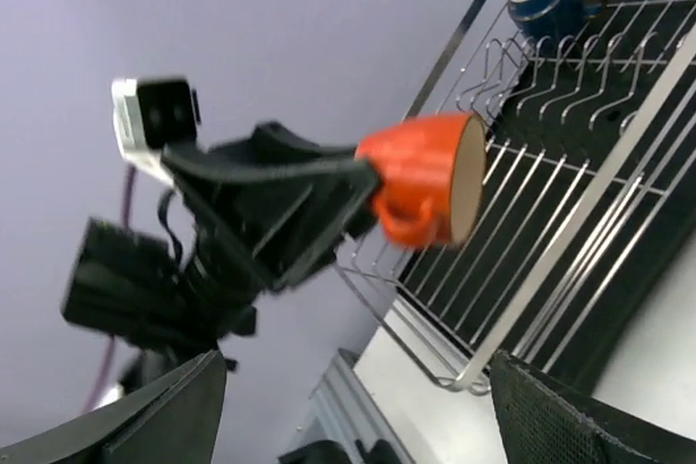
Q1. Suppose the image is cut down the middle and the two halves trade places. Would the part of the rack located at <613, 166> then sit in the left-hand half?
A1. yes

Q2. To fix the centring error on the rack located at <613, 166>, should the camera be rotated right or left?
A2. right

